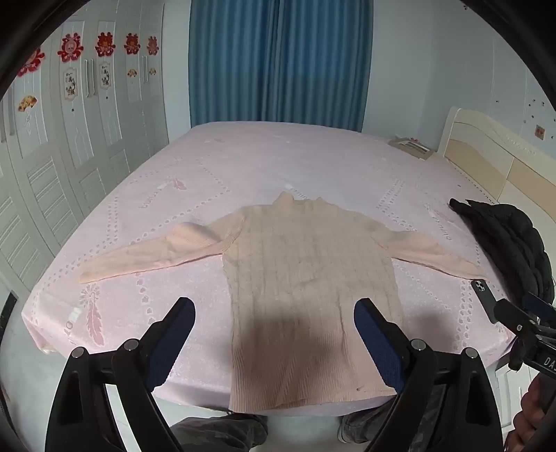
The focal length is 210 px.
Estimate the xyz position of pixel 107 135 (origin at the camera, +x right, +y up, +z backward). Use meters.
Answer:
(-1.323, 0.839, -1.152)

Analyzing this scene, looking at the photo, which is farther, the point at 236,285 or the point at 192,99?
the point at 192,99

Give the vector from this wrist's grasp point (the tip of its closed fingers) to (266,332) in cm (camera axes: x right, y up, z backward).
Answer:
(-1.2, -11.0, -18.9)

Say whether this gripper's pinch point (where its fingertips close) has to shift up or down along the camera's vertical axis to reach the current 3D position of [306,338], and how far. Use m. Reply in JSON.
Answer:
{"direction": "down", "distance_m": 0.119}

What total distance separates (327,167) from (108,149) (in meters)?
1.649

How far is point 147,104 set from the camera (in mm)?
1560

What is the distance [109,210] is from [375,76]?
8.146ft

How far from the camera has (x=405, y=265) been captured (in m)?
0.444

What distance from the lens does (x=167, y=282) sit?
1.258 ft

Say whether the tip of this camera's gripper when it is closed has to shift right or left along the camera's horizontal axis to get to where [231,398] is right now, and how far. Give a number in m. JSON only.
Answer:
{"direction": "left", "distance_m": 0.060}

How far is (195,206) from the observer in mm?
585

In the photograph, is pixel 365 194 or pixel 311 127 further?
pixel 311 127

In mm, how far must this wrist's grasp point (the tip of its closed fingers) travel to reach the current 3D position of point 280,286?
267

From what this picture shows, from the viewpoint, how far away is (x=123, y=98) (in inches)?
46.54

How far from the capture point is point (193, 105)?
72.78 inches

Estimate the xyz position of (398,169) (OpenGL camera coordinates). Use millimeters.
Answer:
(640, 371, -931)

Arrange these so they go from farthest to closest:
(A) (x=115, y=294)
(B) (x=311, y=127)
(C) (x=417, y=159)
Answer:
(B) (x=311, y=127), (C) (x=417, y=159), (A) (x=115, y=294)

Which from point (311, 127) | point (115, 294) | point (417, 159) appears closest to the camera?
point (115, 294)

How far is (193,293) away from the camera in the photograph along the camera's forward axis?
1.212 feet

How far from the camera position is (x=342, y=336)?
1.036 feet

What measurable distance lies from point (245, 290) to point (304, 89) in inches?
84.42

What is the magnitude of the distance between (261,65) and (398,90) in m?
1.482

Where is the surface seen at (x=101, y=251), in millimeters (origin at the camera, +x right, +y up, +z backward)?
(-455, -26, -428)

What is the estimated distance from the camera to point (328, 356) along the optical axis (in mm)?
290

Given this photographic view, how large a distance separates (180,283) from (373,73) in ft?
8.086

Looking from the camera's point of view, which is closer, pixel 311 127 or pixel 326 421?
pixel 326 421

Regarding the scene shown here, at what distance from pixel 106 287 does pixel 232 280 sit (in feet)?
0.952
